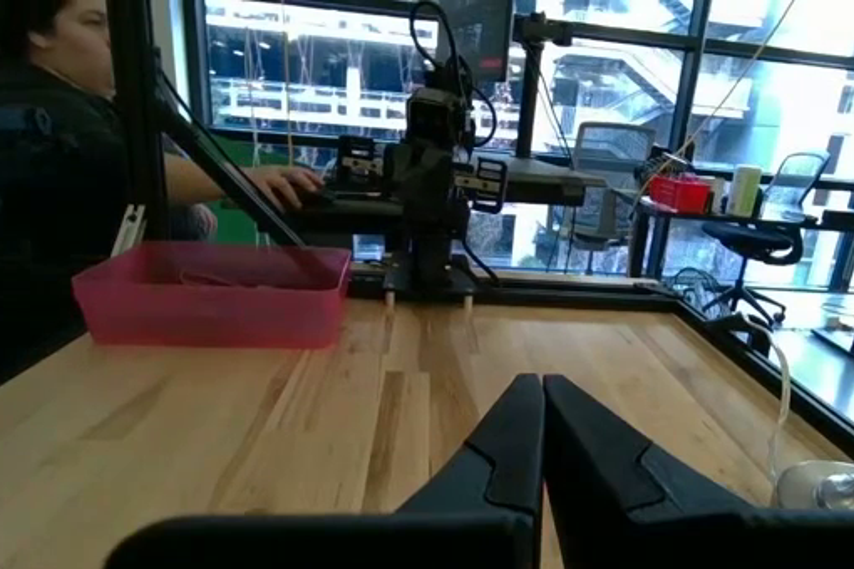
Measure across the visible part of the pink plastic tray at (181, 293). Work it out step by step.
Actual span ≈ 25.3 cm
Opposite edges: (74, 292), (343, 298)
Span in pixels = sqrt((343 - 74)^2 + (298 - 292)^2) = 269 px
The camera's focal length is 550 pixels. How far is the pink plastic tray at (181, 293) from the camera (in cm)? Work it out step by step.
Distance from the camera = focal length * actual span / span in pixels = 550 * 25.3 / 269 = 51.7 cm
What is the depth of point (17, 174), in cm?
74.2
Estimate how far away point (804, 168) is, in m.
3.375
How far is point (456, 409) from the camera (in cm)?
48.9
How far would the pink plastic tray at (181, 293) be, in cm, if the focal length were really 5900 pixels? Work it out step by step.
Distance from the camera = focal length * actual span / span in pixels = 5900 * 25.3 / 269 = 554.9 cm
